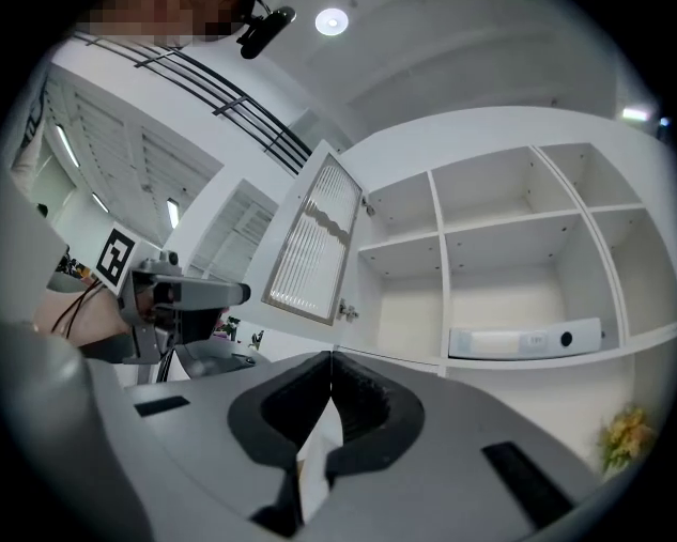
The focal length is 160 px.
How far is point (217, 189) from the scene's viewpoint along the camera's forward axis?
1.07 metres

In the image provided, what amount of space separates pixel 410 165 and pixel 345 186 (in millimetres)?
756

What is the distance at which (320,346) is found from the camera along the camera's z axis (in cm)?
75.9

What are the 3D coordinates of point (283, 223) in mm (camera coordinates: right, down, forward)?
(-126, -109, 355)

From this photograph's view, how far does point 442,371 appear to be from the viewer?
0.25 metres

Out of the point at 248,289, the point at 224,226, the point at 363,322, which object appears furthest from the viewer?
the point at 224,226

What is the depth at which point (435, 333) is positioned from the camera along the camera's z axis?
1.567ft

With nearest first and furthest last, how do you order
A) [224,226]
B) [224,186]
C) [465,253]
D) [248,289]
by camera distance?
[248,289] → [465,253] → [224,186] → [224,226]

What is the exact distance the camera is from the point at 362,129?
102.90 inches

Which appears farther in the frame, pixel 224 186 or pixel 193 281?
pixel 224 186

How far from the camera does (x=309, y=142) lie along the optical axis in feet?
8.98

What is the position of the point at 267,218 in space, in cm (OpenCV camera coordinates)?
(-88.0, -65.5, 186.7)

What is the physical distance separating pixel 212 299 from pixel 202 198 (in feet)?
4.55

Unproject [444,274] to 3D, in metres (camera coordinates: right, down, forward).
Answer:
(0.240, 0.007, 0.329)

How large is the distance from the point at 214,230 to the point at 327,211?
295.0cm

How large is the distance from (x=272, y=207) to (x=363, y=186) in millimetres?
1252

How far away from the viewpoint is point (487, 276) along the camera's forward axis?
0.44 meters

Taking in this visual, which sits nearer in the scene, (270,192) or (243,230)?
(270,192)

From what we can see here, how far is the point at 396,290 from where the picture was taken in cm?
64.3

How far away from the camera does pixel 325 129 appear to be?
8.128 ft

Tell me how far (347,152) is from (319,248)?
2.33m

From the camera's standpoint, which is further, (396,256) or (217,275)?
(217,275)

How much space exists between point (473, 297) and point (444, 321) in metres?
0.29
